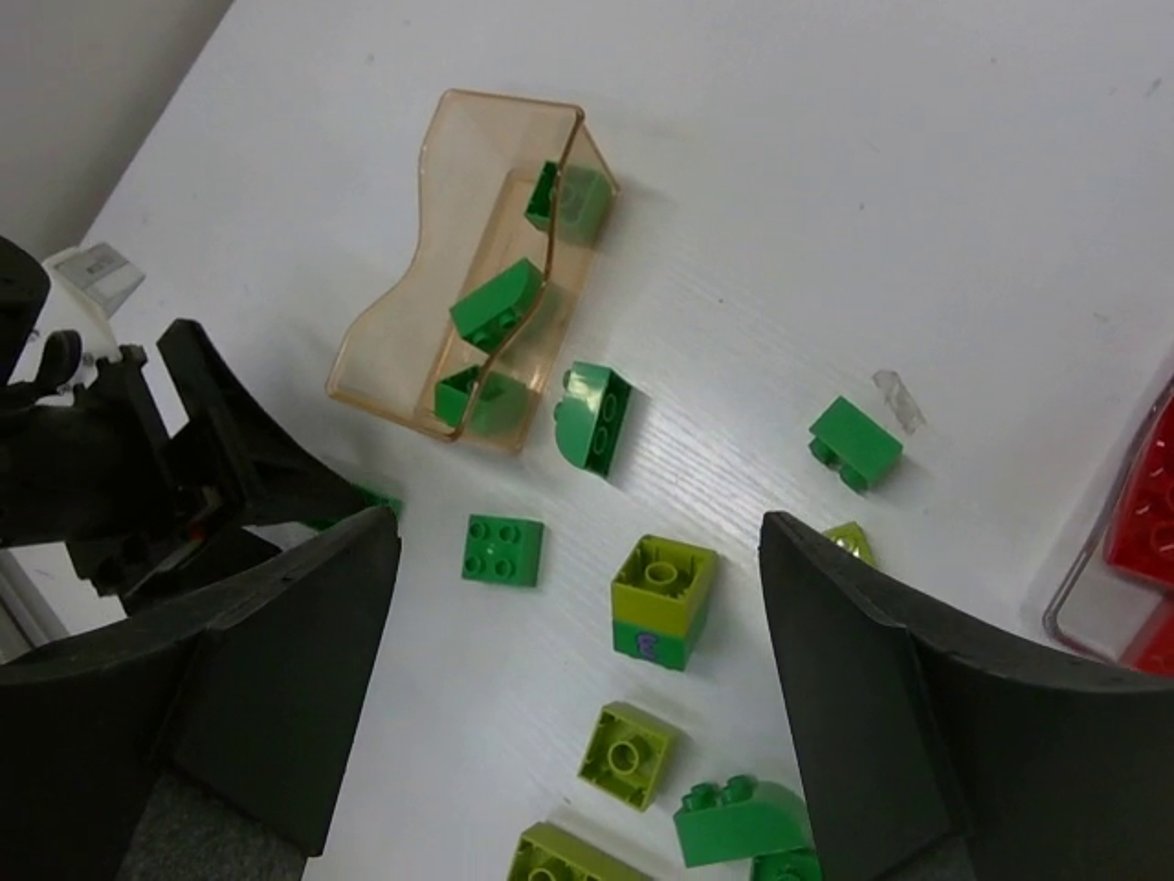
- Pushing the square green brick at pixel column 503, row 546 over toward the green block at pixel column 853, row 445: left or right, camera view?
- right
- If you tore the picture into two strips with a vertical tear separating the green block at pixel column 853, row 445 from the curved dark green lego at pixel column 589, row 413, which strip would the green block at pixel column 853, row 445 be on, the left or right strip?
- right
